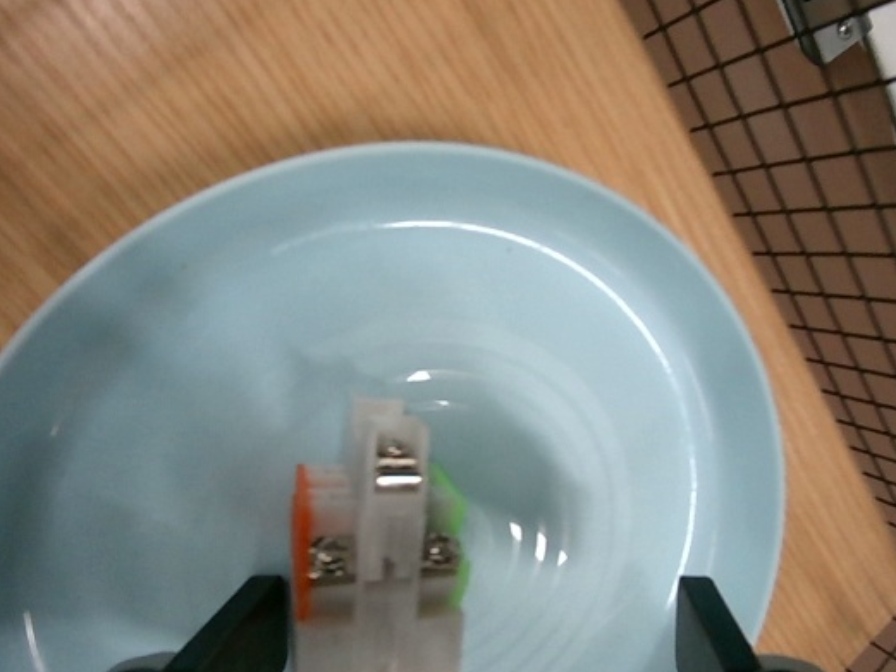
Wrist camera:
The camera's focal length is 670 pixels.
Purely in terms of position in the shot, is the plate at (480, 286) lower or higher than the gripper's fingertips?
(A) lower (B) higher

B

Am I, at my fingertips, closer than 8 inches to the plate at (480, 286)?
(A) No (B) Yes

B

